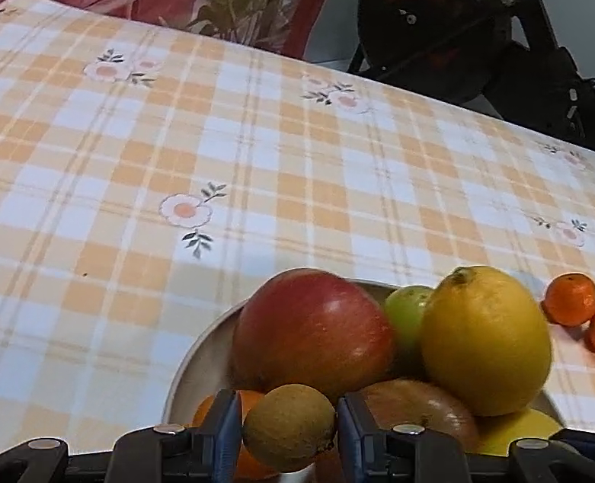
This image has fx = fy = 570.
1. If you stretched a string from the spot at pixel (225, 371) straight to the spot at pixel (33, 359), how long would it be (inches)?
3.4 inches
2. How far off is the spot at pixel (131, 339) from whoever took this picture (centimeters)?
25.7 centimeters
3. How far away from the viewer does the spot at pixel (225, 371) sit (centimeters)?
23.9 centimeters
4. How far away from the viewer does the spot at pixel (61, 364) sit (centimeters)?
23.6 centimeters
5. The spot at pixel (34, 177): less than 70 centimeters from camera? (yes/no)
Yes
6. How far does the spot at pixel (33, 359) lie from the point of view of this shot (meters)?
0.233 meters
